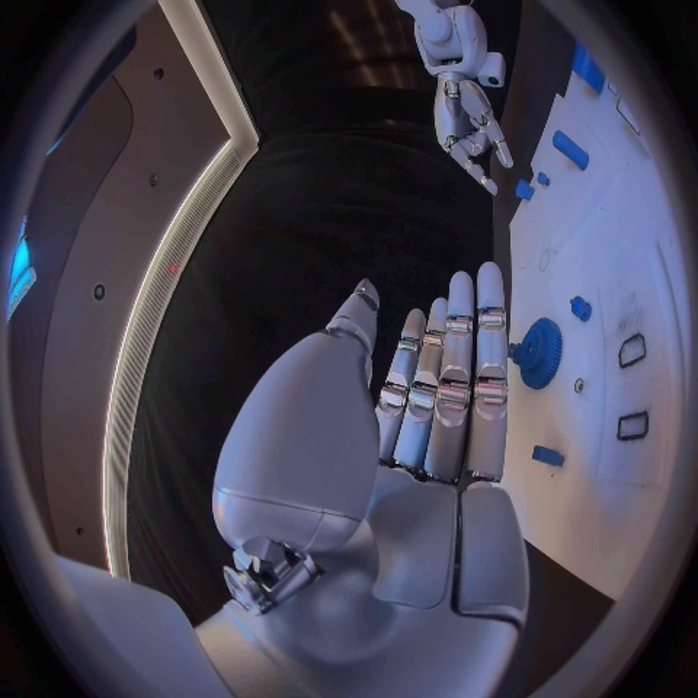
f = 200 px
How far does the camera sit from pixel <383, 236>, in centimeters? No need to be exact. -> about 64 cm
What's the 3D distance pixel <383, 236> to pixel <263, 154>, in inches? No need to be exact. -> about 40 in
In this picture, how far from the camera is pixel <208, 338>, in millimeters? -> about 678 mm
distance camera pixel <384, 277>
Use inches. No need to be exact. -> about 24 in
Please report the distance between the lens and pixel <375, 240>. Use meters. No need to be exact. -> about 0.64 m
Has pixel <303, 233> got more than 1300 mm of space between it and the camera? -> no
